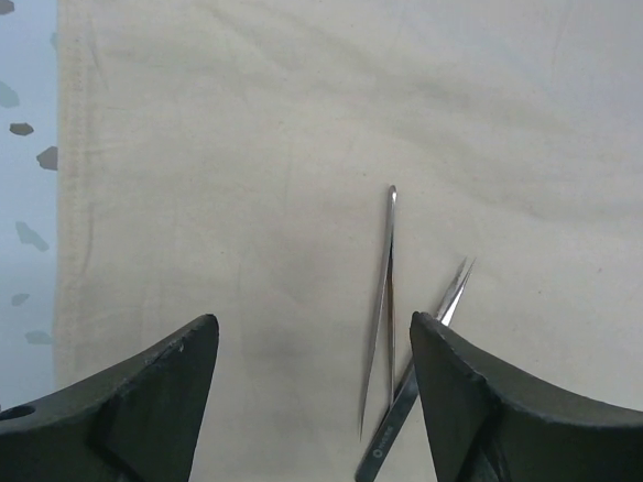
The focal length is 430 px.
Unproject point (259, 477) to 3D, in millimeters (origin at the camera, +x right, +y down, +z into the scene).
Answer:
(-32, 121, 216)

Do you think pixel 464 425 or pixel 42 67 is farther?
pixel 42 67

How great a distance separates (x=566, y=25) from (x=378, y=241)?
6.23 inches

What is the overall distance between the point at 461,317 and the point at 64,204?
20.7cm

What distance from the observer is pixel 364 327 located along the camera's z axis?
22.0 cm

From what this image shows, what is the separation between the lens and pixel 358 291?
220 mm

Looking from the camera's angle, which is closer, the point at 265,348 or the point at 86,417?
the point at 86,417

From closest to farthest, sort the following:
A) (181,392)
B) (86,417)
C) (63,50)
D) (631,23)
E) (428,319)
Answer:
1. (86,417)
2. (181,392)
3. (428,319)
4. (63,50)
5. (631,23)

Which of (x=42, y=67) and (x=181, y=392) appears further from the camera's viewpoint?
(x=42, y=67)

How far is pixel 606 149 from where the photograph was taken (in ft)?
0.760

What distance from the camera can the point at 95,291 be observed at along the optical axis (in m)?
0.210

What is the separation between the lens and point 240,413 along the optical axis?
215 mm

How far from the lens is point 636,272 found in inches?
9.17

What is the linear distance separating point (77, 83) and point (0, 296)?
4.30 inches

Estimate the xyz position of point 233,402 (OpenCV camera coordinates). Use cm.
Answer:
(-4.4, 8.1, 21.5)

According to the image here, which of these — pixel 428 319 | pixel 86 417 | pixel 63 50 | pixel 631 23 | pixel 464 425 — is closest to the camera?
pixel 86 417

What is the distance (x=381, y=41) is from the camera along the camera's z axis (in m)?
0.222

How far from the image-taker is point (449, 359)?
0.102 metres

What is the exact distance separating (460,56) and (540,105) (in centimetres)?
5.1

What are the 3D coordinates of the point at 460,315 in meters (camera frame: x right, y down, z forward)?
(0.074, 0.040, 0.225)

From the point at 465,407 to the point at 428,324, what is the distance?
40 millimetres

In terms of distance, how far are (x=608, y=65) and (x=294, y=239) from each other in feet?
0.652

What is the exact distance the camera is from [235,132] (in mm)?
216
